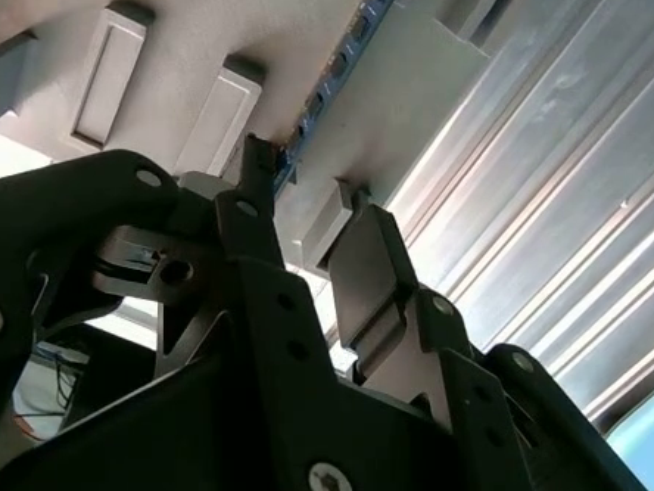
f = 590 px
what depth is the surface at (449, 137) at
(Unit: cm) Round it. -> ~26 cm
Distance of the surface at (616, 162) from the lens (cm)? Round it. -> ~27 cm
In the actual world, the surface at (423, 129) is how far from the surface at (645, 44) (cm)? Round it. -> ~9 cm
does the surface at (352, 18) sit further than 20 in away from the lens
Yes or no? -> no
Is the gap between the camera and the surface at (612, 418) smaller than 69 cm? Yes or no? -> yes
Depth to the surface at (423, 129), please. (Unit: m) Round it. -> ~0.25 m
